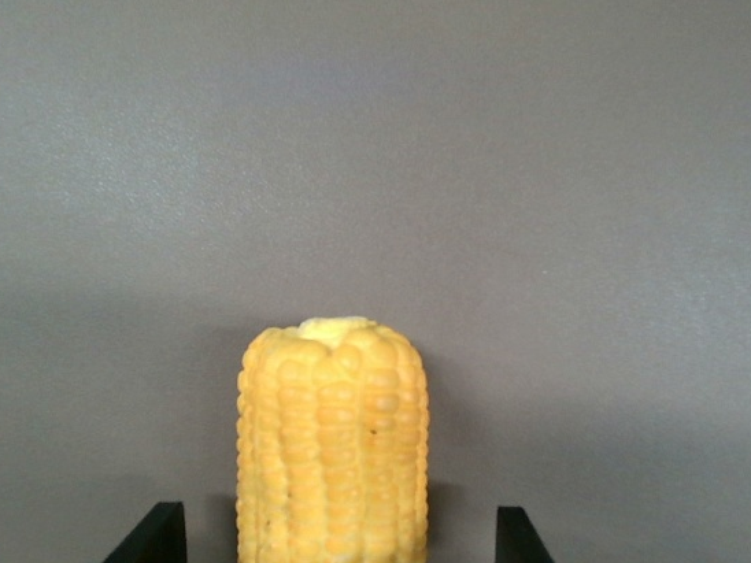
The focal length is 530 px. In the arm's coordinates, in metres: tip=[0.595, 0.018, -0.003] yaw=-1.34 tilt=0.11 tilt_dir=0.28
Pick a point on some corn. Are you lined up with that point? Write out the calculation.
Corn: pixel (333, 481)
Where the gripper would land: (345, 518)
Error right in the image ≈ 0.000 m
Error up in the image ≈ 0.024 m
Image right, in the arm's axes = (cos(yaw), sin(yaw)) = (cos(-1.34), sin(-1.34)) = (0.229, -0.973)
Image up, in the arm's axes = (-sin(yaw), cos(yaw)) = (0.973, 0.229)
Move = error right × image right + error up × image up = 0.000 × (0.229, -0.973) + 0.024 × (0.973, 0.229) = (0.023, 0.005) m
Target = tip + move = (0.595, 0.018) + (0.023, 0.005) = (0.618, 0.023) m
Length of the move = √(0.023² + 0.005²) = 0.024 m
Lined up (within 0.02 m)? 0.024 ≥ 0.02, so no
